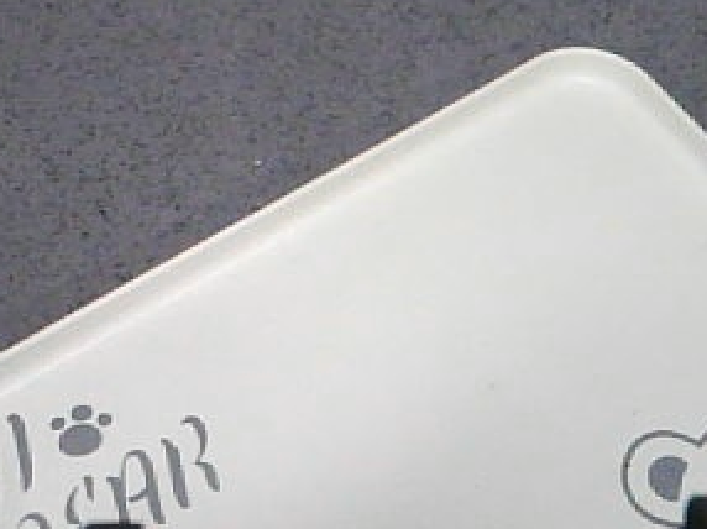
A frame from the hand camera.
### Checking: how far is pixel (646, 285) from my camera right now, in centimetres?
around 46.0 cm

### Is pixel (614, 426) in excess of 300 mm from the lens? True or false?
true

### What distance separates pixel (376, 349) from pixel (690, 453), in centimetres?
around 11.8 cm

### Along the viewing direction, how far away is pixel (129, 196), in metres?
around 0.489 m

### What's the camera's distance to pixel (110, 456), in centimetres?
around 43.0 cm

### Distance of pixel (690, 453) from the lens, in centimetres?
around 42.6 cm

